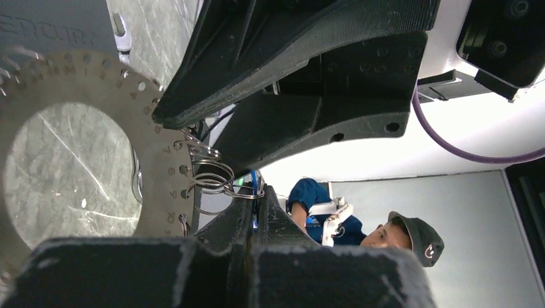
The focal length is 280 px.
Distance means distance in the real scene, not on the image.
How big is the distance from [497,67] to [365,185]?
108.81 inches

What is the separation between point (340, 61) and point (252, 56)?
0.058 m

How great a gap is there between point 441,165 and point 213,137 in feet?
8.003

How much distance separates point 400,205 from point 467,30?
276.8 cm

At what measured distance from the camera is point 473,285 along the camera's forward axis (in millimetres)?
2262

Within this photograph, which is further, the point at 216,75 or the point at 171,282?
the point at 216,75

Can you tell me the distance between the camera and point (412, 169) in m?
2.522

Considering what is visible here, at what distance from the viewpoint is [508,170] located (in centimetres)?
251.1

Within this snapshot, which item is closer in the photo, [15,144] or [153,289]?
[153,289]

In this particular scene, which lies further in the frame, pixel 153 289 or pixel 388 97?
pixel 388 97

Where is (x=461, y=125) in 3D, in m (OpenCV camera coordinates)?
(1.183, -0.190, 1.717)

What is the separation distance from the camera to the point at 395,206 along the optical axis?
8.595 feet

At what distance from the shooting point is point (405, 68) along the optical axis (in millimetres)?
142

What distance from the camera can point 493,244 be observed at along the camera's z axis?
2347mm

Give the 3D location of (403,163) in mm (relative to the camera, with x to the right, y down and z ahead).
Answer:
(1141, 71, 2387)

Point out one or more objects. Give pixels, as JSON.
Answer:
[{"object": "keyring", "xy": [214, 182]}]

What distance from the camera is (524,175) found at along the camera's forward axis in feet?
7.966

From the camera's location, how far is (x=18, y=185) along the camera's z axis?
0.660 feet
